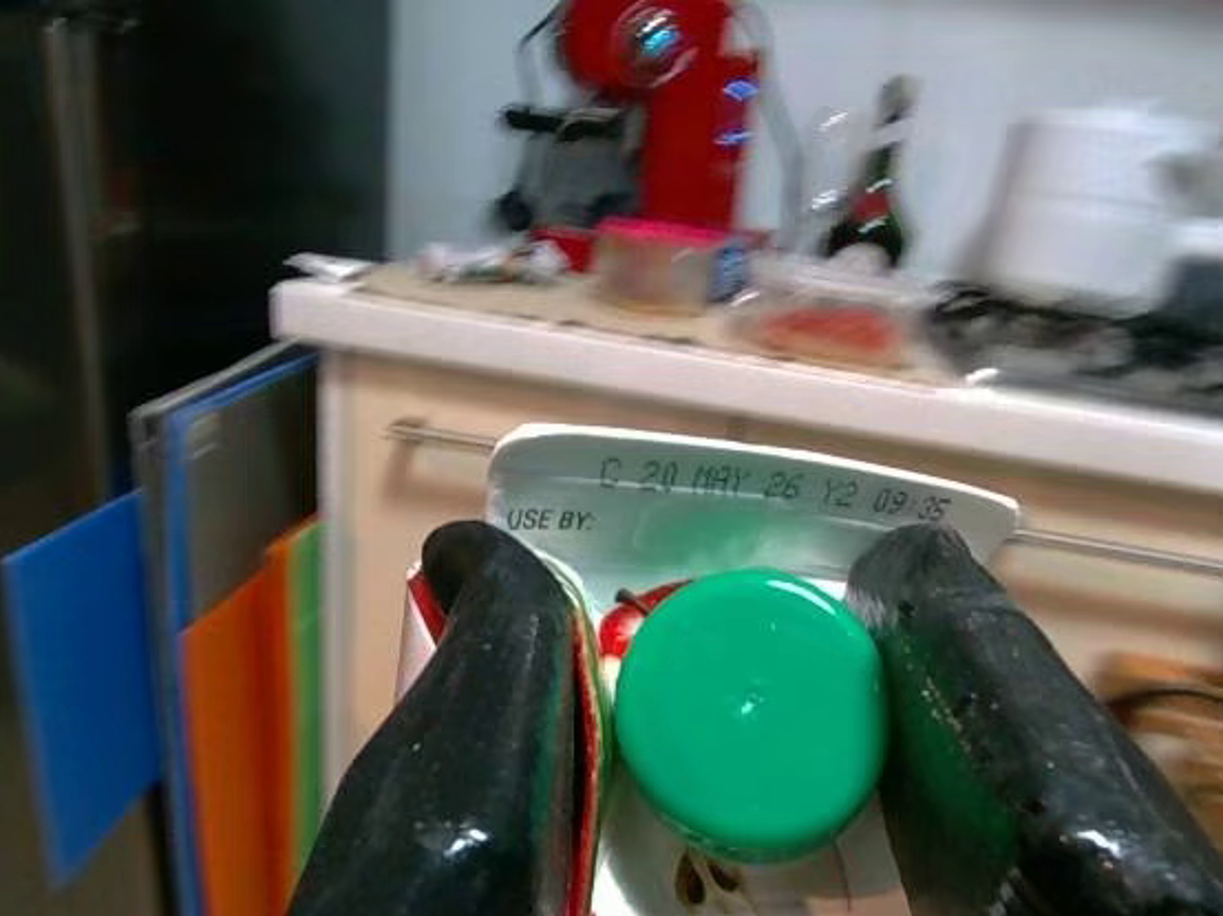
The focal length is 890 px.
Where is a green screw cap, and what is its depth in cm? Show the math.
Pixel: (747, 711)
Endpoints: (750, 570), (750, 861)
Apparent span = 861 - 570 = 291 px
Real span ≈ 2.8 cm
Distance = focal length × real span / apparent span = 890 × 2.8 / 291 = 8.6 cm
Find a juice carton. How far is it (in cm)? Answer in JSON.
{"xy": [753, 665], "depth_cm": 8.5}
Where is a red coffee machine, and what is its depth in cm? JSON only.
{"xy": [654, 100], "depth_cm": 85.9}
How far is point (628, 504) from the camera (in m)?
0.105
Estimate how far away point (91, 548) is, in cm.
58.8
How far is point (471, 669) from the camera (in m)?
0.071
